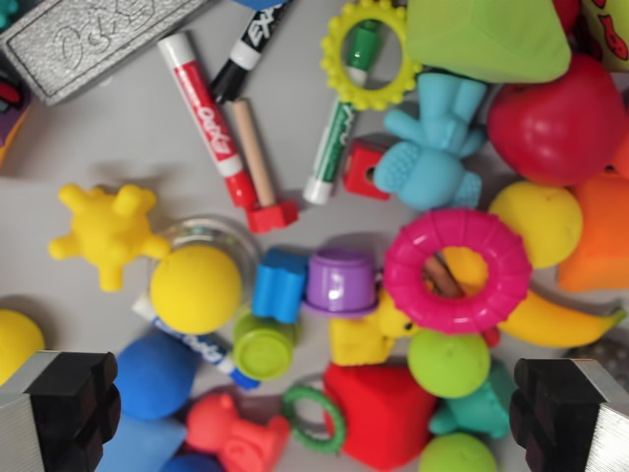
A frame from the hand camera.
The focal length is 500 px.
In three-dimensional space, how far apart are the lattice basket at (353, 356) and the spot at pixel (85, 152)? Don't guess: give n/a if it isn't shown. n/a
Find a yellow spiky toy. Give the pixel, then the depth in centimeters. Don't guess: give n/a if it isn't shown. (106, 231), 32.3 centimeters
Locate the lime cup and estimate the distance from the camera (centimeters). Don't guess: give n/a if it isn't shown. (262, 346), 37.7 centimeters
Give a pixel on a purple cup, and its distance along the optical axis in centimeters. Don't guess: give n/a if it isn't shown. (341, 280), 34.5 centimeters
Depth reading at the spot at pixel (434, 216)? 32.1 centimeters
